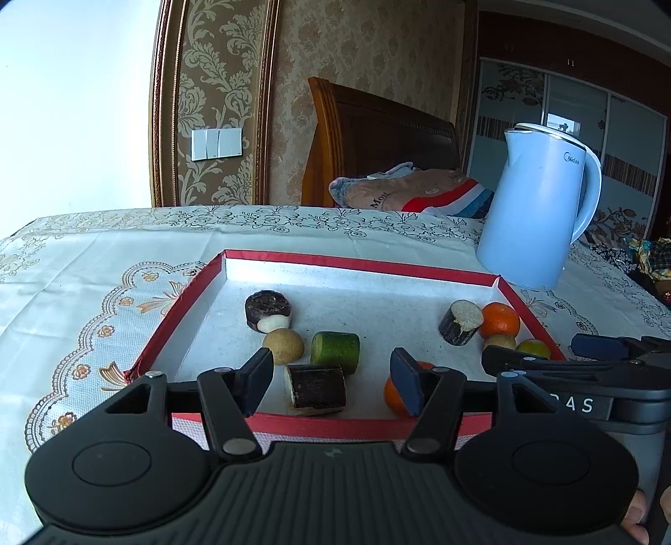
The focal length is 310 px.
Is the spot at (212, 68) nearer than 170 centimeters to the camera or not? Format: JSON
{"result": true}
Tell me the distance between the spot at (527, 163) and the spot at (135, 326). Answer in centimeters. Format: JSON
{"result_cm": 51.1}
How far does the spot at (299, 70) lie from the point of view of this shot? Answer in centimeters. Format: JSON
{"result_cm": 101.0}
